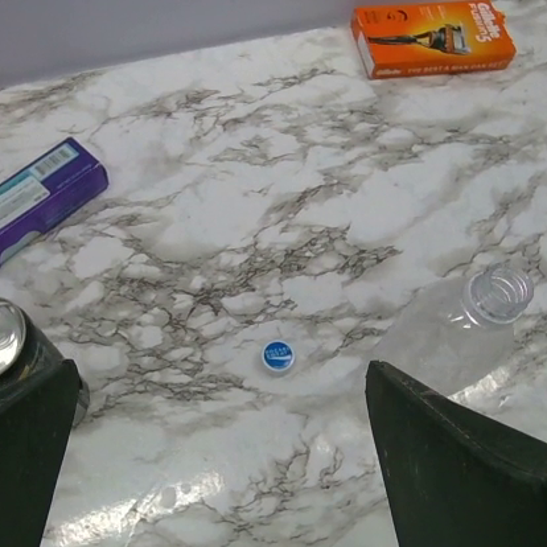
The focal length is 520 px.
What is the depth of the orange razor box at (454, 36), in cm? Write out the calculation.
Actual size ≈ 18.5 cm
Edges: (357, 43), (507, 33)
Size in pixels = sqrt((507 - 357)^2 + (43 - 33)^2) = 150 px
Depth = focal length * actual size / size in pixels = 520 * 18.5 / 150 = 64.1 cm
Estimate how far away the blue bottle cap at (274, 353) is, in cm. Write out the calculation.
Actual size ≈ 2.7 cm
Edges: (266, 345), (288, 367)
Size in pixels = sqrt((288 - 266)^2 + (367 - 345)^2) = 31 px
Depth = focal length * actual size / size in pixels = 520 * 2.7 / 31 = 45.3 cm
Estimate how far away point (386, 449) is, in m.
0.131
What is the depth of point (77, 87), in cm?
58.9
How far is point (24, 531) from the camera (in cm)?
11.4
